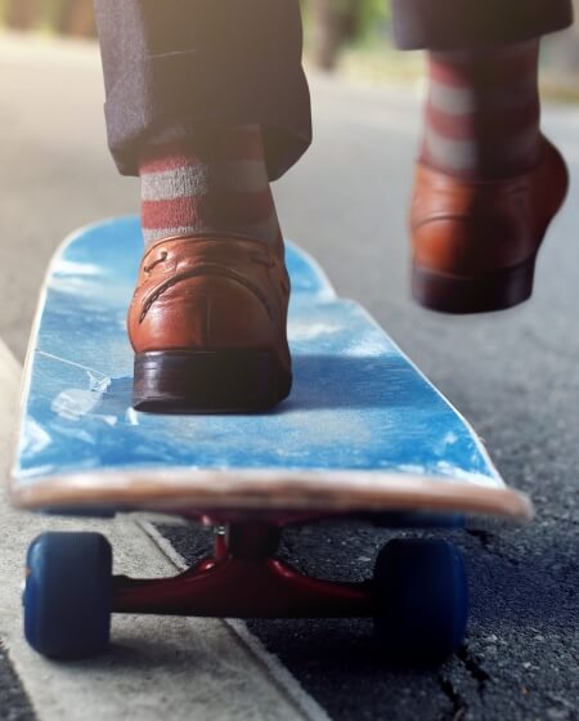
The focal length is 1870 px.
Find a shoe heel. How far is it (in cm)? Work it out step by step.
Position in the image: (209, 381)
Opposite edges: (133, 384), (291, 380)
Span in pixels = sqrt((291 - 133)**2 + (384 - 380)**2) = 158 px
Actual span ~ 7.7 cm
Distance from the camera = focal length * actual span / span in pixels = 1870 * 7.7 / 158 = 91.1 cm
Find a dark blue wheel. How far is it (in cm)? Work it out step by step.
Position in the image: (420, 600)
Opposite edges: (418, 663), (420, 538)
Span in pixels = sqrt((420 - 418)**2 + (663 - 538)**2) = 125 px
Actual span ~ 5.8 cm
Distance from the camera = focal length * actual span / span in pixels = 1870 * 5.8 / 125 = 86.8 cm
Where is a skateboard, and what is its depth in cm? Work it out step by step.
Position in the image: (242, 469)
Opposite edges: (22, 415), (524, 519)
Span in pixels = sqrt((524 - 22)**2 + (519 - 415)**2) = 513 px
Actual span ~ 23.9 cm
Distance from the camera = focal length * actual span / span in pixels = 1870 * 23.9 / 513 = 87.1 cm
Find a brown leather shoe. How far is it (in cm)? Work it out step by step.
Position in the image: (210, 326)
Opposite edges: (201, 412), (220, 234)
Span in pixels = sqrt((220 - 201)**2 + (412 - 234)**2) = 179 px
Actual span ~ 8.7 cm
Distance from the camera = focal length * actual span / span in pixels = 1870 * 8.7 / 179 = 90.9 cm
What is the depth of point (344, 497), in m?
0.792
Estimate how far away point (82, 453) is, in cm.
83.5
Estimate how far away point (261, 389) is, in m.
0.920
